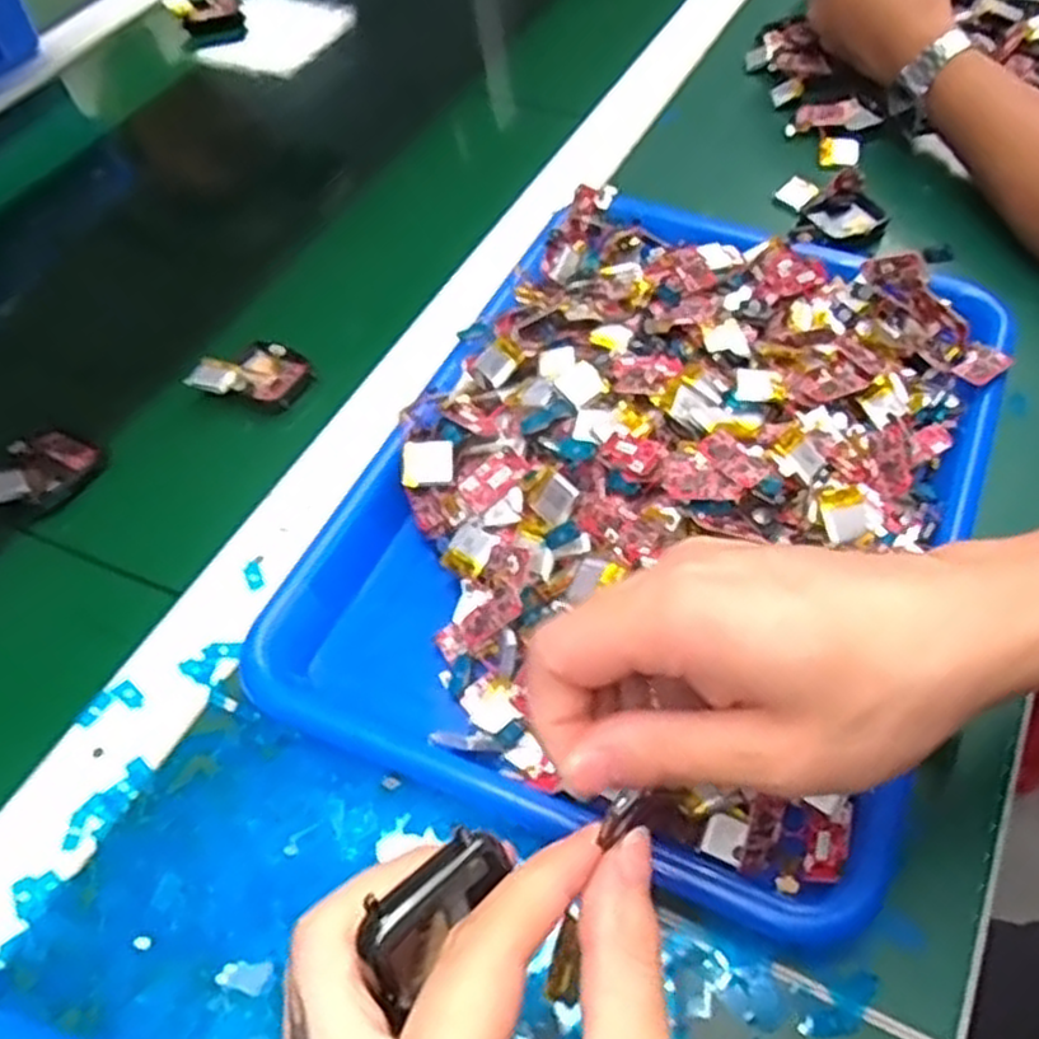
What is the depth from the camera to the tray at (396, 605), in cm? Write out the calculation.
Edges: (267, 604), (892, 878)
Physical span parallel to the image plane ≈ 29.6 cm
Span in pixels = √((892 − 267)² + (878 − 604)²) = 682 px
Focal length ≈ 920 px
Depth = focal length × physical span / span in pixels = 920 × 29.6 / 682 = 39.9 cm
